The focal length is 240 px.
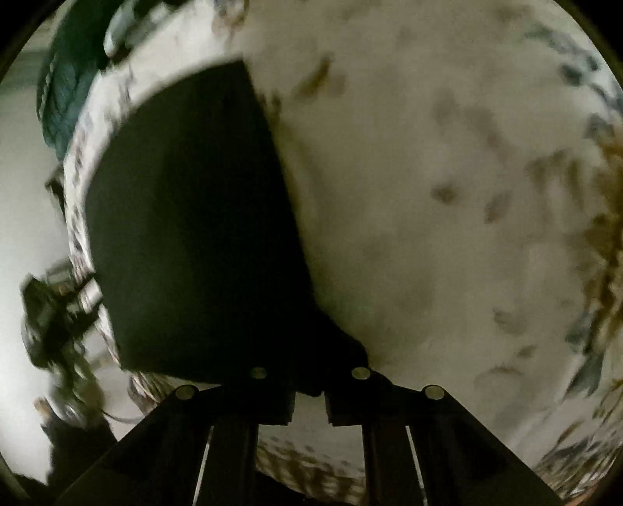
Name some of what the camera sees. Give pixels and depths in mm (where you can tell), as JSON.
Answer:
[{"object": "dark garment", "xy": [194, 214], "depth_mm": 110}, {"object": "teal cloth", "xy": [65, 85]}, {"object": "blanket", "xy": [447, 194], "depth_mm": 68}]

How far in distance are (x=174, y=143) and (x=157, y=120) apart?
3.5 cm

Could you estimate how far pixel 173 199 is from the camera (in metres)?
0.114

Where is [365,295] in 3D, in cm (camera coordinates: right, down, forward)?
(2.2, 1.1, 9.2)

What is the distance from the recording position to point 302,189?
0.094 meters

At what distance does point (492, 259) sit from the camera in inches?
2.54

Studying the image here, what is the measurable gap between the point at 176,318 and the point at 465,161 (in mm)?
157

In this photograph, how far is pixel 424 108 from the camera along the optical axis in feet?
0.206

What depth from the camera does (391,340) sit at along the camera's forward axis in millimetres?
90

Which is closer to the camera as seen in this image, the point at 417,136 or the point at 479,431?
the point at 479,431

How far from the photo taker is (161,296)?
12.6cm

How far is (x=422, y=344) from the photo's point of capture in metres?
0.084

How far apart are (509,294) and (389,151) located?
6.7 centimetres

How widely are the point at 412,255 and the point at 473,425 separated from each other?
62 mm

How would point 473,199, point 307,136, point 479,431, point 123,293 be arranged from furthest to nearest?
1. point 123,293
2. point 307,136
3. point 473,199
4. point 479,431

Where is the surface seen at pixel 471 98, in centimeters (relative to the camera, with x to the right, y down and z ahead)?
(5.6, -5.8, 5.3)

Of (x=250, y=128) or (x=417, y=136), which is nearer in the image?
(x=417, y=136)

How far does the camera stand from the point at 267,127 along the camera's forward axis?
9.5 cm
